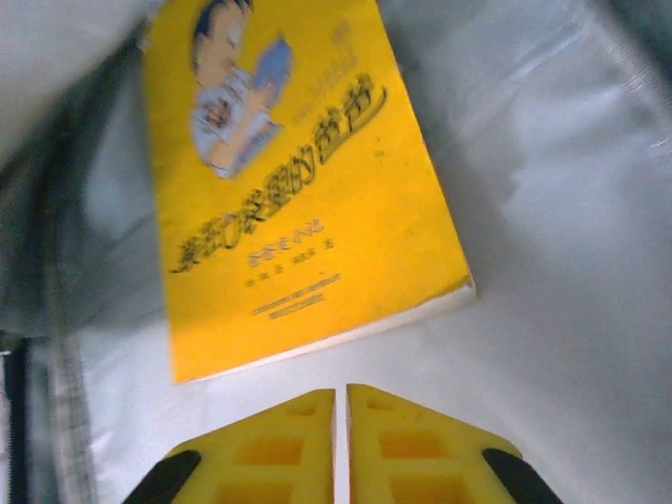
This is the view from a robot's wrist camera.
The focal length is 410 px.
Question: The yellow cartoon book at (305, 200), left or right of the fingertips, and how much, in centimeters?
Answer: Left by 1.4cm.

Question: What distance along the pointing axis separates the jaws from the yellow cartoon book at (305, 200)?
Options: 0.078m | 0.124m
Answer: 0.078m

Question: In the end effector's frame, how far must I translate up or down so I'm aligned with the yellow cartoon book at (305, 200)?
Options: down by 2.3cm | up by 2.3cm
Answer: up by 2.3cm

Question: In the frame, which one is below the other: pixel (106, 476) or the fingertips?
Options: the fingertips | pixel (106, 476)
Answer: pixel (106, 476)

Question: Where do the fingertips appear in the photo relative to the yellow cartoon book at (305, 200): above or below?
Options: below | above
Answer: below

